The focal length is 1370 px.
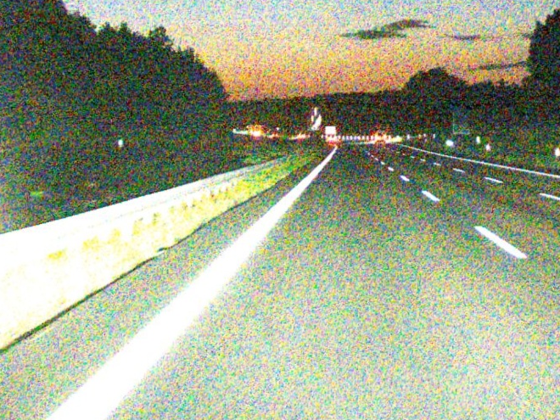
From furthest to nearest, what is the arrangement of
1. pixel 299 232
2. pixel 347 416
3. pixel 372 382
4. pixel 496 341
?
pixel 299 232 > pixel 496 341 > pixel 372 382 > pixel 347 416

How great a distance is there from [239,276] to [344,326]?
423 centimetres

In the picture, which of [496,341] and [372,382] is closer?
[372,382]

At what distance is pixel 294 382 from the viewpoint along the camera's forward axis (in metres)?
8.81

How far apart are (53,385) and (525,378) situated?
303 cm

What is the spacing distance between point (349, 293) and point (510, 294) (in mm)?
1653

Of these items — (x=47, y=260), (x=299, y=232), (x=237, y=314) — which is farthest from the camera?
(x=299, y=232)

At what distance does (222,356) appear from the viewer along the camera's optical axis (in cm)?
1008

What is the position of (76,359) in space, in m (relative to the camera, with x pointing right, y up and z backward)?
(-1.43, -1.00, -9.89)

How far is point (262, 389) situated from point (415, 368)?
55.4 inches

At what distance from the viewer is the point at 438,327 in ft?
38.0

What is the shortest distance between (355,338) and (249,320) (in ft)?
4.69

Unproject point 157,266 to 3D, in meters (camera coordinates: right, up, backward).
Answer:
(-1.47, -0.64, -16.78)

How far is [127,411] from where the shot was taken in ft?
26.2

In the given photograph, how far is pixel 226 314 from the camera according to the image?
40.1ft

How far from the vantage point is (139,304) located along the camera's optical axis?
43.2 ft

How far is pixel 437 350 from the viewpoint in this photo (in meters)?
10.2

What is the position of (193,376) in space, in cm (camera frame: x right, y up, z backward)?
(-56, -104, -912)

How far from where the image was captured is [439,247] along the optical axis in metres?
20.1

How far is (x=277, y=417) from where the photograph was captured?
771 centimetres

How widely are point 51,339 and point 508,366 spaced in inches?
140

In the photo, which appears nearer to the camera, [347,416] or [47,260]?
[347,416]
